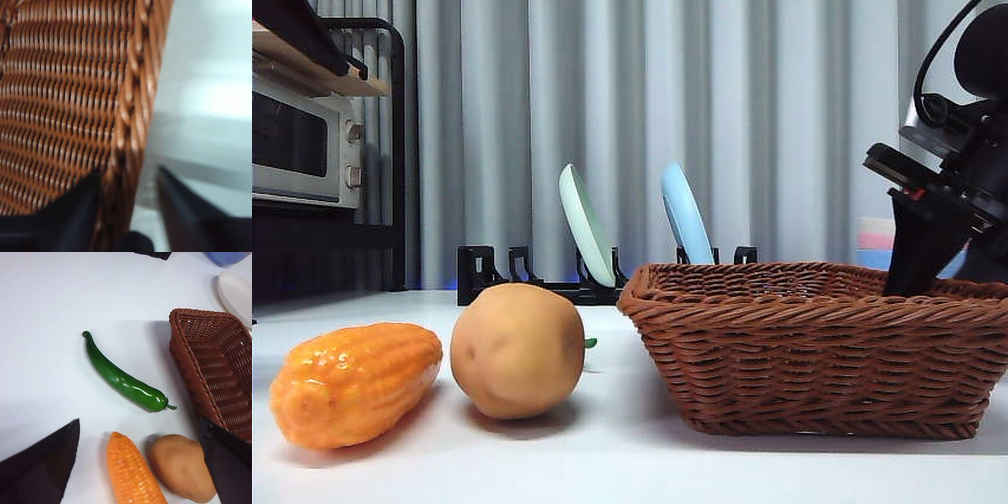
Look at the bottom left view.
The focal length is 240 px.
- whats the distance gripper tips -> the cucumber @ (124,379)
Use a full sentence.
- The gap from the gripper tips to the cucumber @ (124,379) is around 194 mm.
